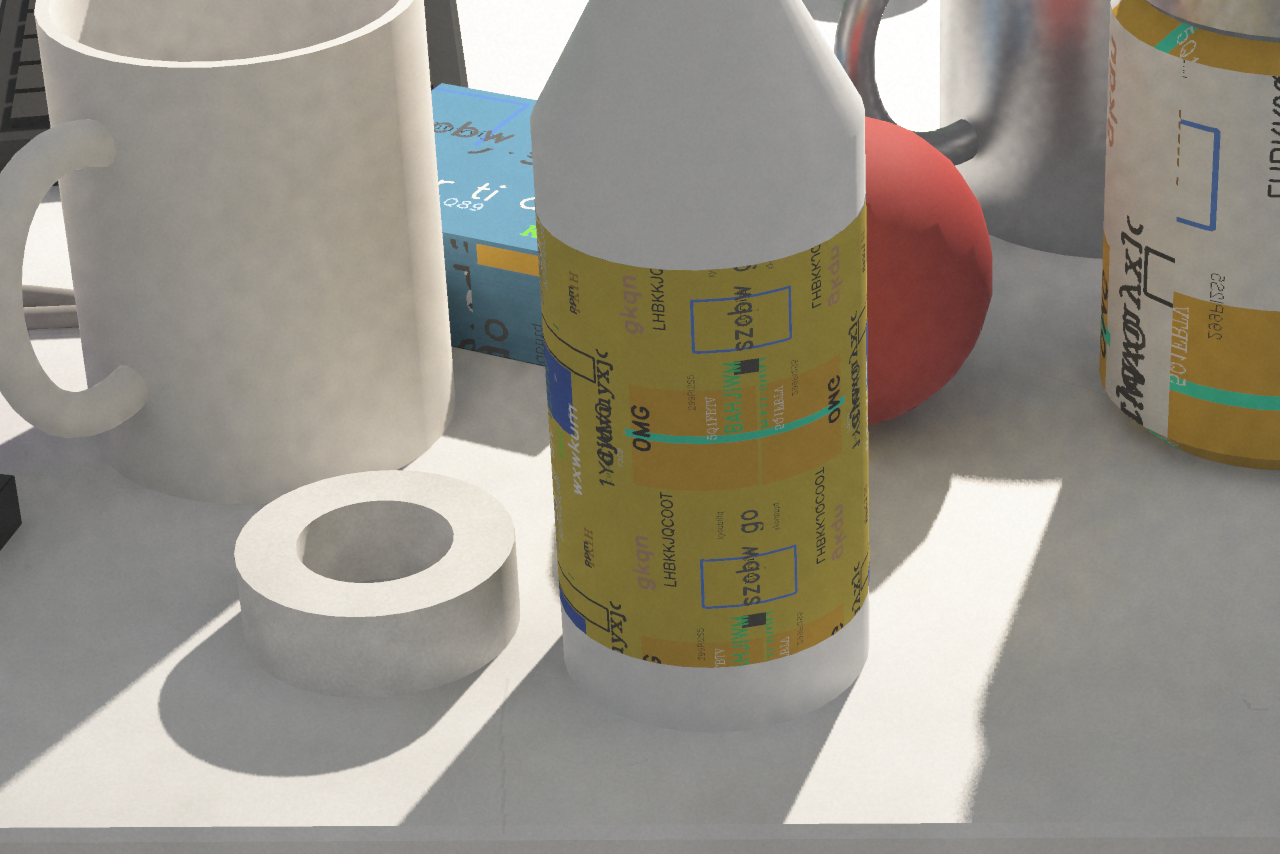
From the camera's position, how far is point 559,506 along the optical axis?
634 mm

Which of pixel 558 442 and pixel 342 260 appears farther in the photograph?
pixel 342 260

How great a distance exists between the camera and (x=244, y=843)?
0.614m

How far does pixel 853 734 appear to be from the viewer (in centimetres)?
63.2

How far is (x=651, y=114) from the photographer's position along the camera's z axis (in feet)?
1.899

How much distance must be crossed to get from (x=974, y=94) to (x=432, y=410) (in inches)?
6.51

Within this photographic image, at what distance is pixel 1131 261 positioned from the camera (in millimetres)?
705

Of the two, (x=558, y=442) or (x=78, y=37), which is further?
(x=78, y=37)

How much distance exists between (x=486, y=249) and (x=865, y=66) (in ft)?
0.338

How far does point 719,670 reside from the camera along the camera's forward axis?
0.628 m

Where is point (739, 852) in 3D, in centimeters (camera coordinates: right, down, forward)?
(1.8, 7.9, 61.0)

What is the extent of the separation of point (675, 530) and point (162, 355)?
0.478 feet

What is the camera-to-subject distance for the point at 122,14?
0.733m

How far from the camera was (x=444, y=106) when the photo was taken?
2.708 ft

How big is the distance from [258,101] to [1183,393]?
20.6cm

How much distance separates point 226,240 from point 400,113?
0.046 meters

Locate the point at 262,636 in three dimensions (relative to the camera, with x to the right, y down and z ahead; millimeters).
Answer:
(-75, 42, 656)

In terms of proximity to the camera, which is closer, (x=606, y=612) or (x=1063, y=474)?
(x=606, y=612)

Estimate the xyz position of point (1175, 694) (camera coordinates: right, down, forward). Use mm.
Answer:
(104, 52, 640)

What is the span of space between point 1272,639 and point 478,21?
1.242ft

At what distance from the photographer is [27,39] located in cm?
91.0
